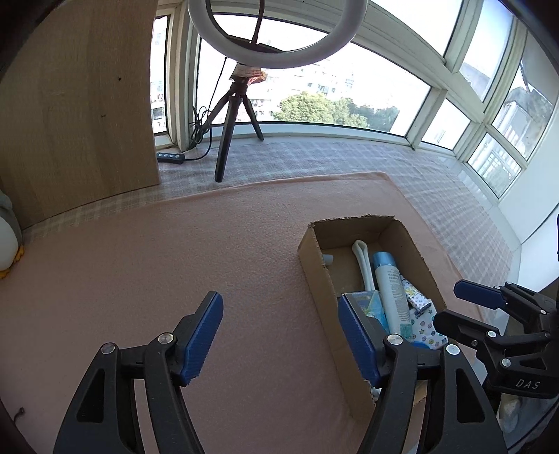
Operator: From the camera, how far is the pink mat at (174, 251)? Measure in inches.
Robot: roughly 10.9 inches
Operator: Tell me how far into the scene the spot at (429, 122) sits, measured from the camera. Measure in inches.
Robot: roughly 25.8 inches
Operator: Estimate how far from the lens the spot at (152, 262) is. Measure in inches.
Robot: roughly 10.2 inches
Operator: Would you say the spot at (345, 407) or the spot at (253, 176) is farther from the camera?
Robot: the spot at (253, 176)
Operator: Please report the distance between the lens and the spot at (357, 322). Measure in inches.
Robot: roughly 3.4 inches
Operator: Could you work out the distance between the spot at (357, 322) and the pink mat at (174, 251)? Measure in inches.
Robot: roughly 10.4 inches
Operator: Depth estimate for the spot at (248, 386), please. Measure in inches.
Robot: roughly 7.8 inches
